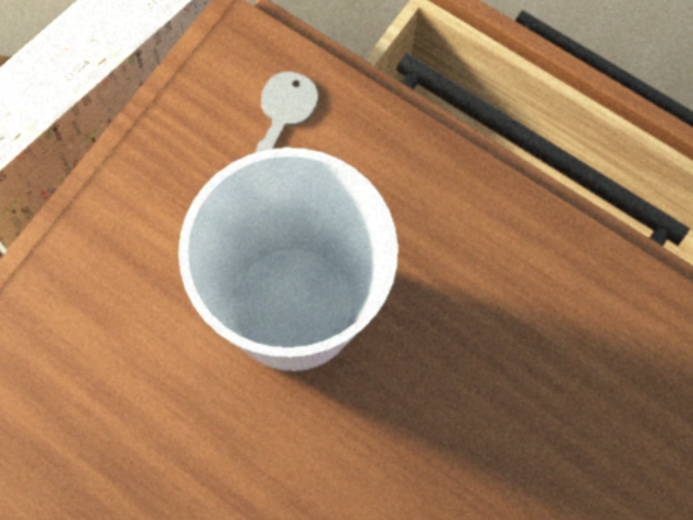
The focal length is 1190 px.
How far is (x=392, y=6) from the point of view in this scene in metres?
1.362

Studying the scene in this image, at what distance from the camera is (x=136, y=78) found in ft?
2.503

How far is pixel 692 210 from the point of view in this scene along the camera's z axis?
2.804 feet

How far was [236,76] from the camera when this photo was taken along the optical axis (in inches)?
22.04

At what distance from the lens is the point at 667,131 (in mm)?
802

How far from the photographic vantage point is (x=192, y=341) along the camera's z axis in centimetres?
52.2
